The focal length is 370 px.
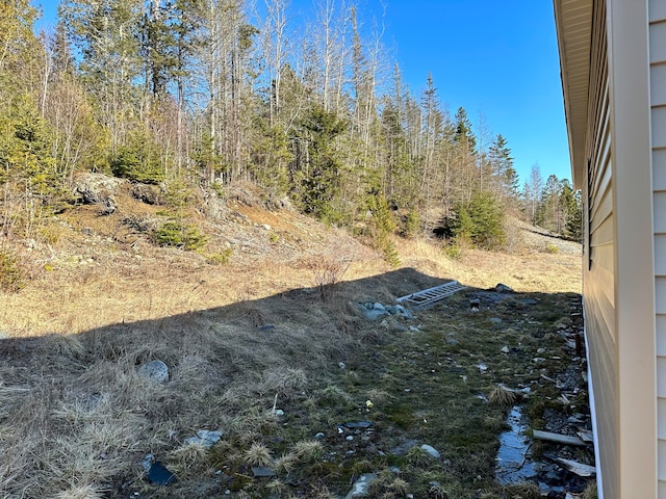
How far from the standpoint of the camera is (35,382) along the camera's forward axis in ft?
10.1

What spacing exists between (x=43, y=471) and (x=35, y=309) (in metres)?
3.04

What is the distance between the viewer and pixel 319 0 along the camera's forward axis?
16.1 m

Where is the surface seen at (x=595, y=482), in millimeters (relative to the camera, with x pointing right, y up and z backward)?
(1555, -1382, -2219)

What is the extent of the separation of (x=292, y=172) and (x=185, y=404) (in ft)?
40.4

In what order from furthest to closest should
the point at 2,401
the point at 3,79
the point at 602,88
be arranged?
the point at 3,79, the point at 2,401, the point at 602,88

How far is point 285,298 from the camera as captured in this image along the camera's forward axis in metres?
6.34

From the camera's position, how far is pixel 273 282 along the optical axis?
23.3 ft

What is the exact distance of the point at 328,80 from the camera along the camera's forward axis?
16203 millimetres

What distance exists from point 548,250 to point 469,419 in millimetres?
21213

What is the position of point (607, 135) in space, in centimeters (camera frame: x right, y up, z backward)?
(125, 52, -171)

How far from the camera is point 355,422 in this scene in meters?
3.06

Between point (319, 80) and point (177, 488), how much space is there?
1729 cm

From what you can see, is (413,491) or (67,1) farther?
(67,1)

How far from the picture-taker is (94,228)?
7.90m

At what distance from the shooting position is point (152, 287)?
5.85 metres

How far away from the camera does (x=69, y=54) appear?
1452cm

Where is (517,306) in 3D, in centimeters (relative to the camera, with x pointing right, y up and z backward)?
(395, -121, -802)

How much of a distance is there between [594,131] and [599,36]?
40.4 inches

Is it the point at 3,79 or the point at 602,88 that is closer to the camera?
the point at 602,88

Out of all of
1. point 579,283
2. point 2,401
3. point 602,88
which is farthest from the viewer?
point 579,283

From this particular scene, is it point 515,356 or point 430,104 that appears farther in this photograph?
point 430,104

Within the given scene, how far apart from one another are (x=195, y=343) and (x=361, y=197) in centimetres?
1129
